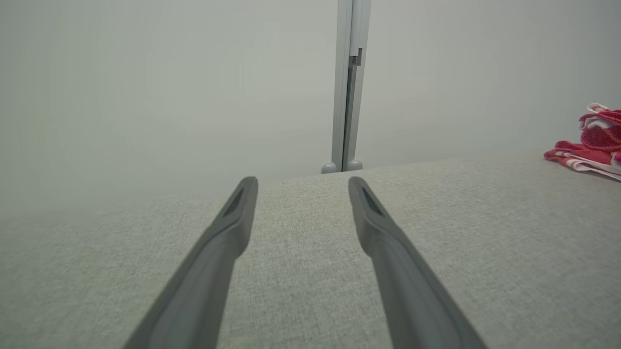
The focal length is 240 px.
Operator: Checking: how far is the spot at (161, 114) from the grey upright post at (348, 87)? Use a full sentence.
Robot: The vector from the spot at (161, 114) to the grey upright post at (348, 87) has a length of 16.2 in.
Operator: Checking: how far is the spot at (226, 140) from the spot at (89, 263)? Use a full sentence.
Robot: The vector from the spot at (226, 140) to the spot at (89, 263) has a length of 15.2 in.
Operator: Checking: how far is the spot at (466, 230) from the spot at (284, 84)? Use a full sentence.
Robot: The vector from the spot at (466, 230) to the spot at (284, 84) has a length of 17.0 in.
